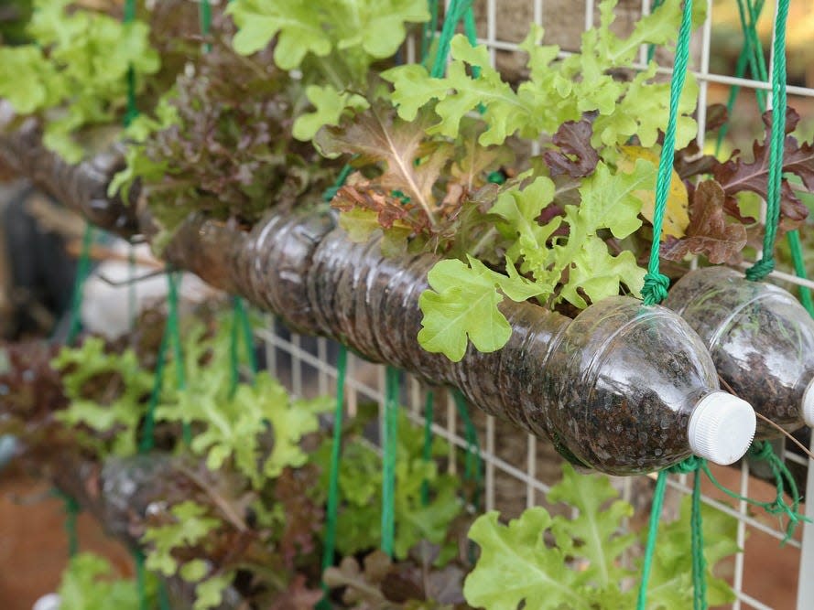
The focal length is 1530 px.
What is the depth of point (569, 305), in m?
0.714
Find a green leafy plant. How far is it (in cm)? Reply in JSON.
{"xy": [238, 412], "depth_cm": 101.2}
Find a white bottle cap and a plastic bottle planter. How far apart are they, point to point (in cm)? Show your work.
White bottle cap: at (721, 428), depth ≈ 64.4 cm
Plastic bottle planter: at (540, 370), depth ≈ 68.4 cm
Difference in the image plane ≈ 7.6 cm
Depth difference = 68.4 - 64.4 = 4.0 cm
Total distance = √(difference in the image plane² + depth difference²) = √(7.6² + 4.0²) = 8.6 cm
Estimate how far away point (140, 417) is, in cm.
117.6
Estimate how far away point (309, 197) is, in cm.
87.8
